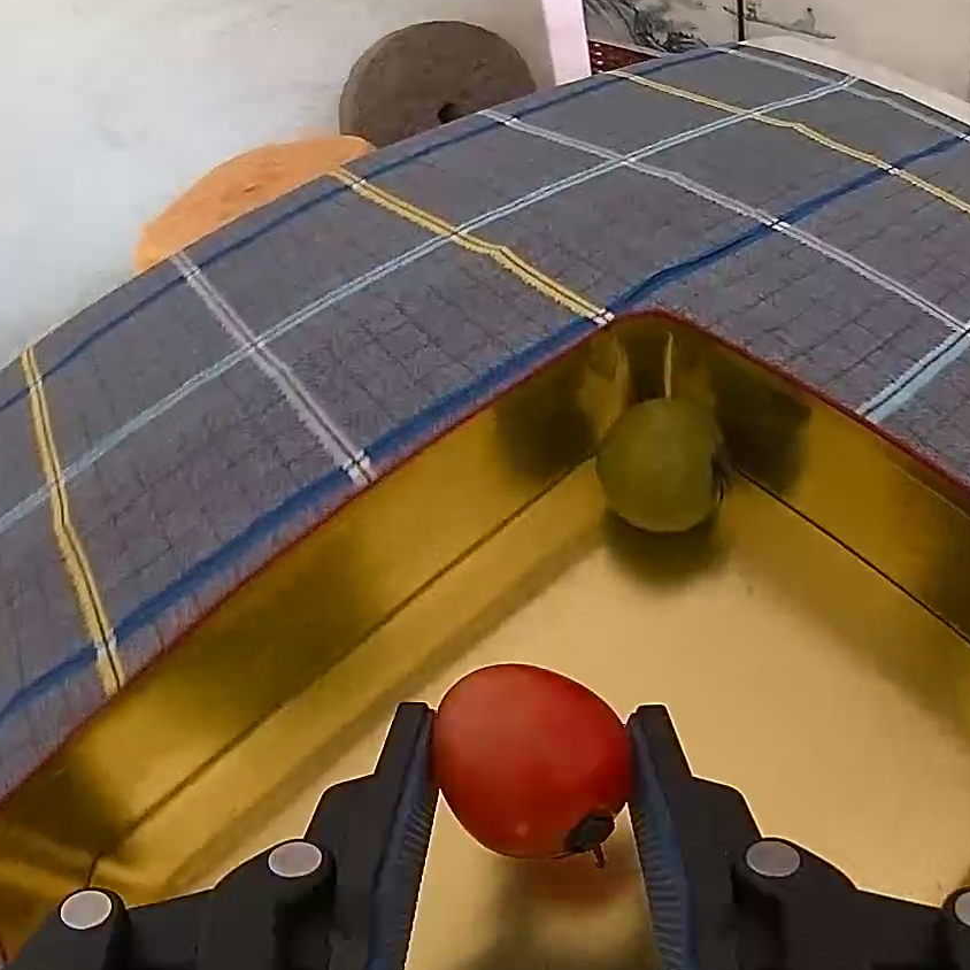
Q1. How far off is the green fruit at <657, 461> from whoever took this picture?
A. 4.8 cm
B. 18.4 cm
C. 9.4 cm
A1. B

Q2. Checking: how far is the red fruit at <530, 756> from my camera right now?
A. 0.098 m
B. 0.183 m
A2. A

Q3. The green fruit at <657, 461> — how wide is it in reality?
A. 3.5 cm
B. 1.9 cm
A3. A

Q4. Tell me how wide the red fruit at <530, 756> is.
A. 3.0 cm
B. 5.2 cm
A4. A

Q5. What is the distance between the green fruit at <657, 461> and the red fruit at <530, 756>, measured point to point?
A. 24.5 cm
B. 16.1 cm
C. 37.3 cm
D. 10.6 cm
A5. D

